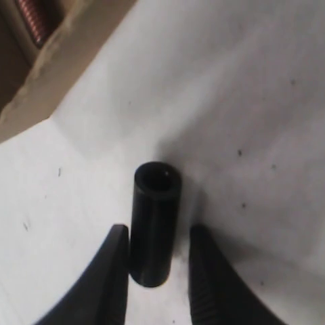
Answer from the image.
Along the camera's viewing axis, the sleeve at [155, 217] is 4.0 inches out.
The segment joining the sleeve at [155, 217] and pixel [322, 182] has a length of 1.8 inches.
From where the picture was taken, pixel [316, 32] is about 2.9 inches away.
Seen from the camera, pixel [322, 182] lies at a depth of 3.4 inches.
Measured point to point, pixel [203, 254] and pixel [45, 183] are 3.3 inches apart.
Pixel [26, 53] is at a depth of 5.0 inches.
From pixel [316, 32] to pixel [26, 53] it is 4.0 inches.
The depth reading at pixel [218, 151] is 3.9 inches.
